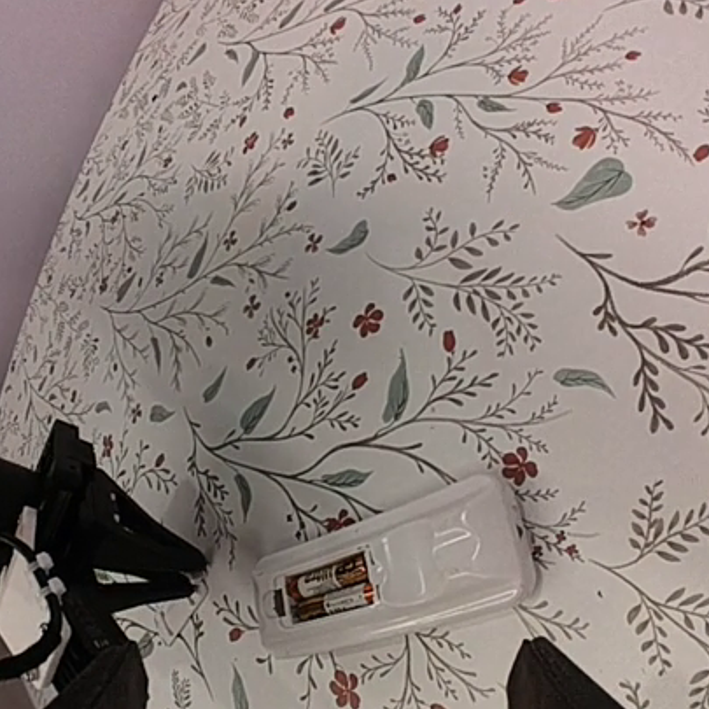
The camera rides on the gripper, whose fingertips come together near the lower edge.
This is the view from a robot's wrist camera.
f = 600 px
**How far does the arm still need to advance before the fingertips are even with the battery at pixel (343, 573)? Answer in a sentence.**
The gripper's remaining advance to be level with the battery at pixel (343, 573) is 11.1 centimeters.

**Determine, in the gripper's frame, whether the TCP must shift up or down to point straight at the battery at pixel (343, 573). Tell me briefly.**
The gripper should go down.

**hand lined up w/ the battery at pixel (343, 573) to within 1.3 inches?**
No.

